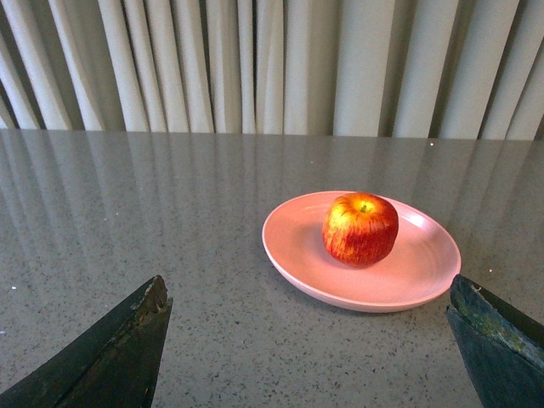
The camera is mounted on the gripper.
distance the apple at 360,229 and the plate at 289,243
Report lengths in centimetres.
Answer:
I'd say 9.2 centimetres.
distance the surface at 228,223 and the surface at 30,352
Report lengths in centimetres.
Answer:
I'd say 22.7 centimetres.
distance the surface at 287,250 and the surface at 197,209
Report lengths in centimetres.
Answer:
I'd say 14.9 centimetres.
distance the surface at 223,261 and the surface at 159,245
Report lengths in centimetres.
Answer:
I'd say 7.9 centimetres.
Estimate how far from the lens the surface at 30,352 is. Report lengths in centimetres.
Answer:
About 25.1 centimetres.
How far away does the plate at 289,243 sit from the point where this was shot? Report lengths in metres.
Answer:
0.370 metres or so.
